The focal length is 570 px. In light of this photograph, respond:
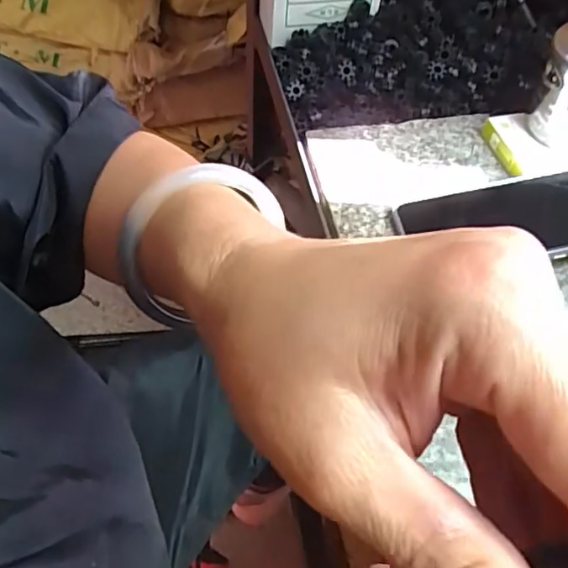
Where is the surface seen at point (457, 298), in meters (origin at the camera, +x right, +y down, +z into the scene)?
(0.032, 0.002, 0.107)

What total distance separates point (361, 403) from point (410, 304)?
0.023 meters

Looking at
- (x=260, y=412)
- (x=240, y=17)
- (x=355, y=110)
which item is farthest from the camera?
(x=240, y=17)

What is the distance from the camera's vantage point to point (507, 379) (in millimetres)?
104

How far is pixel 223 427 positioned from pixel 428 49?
0.421 meters

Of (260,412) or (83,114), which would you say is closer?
(260,412)

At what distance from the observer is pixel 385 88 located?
0.572 metres

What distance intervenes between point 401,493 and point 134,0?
1121mm

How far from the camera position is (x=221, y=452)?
511 millimetres

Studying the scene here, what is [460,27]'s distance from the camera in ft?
1.853

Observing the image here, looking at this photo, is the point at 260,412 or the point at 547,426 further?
the point at 260,412

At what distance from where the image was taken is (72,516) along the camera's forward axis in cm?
27.4

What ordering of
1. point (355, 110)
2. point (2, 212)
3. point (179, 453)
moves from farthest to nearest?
point (355, 110) → point (179, 453) → point (2, 212)

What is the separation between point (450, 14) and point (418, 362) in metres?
0.563

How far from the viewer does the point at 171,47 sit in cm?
111.5

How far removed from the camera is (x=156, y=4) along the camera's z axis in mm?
1073

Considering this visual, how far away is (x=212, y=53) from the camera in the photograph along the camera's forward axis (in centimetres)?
117.9

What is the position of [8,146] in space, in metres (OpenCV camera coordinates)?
(-0.126, -0.063, 0.258)

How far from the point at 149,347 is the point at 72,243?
27.9 cm

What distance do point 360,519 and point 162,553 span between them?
12.20 inches

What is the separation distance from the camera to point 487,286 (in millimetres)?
106

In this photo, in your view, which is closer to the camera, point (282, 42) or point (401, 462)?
point (401, 462)

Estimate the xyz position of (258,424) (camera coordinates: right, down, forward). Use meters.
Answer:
(-0.006, 0.030, 0.128)
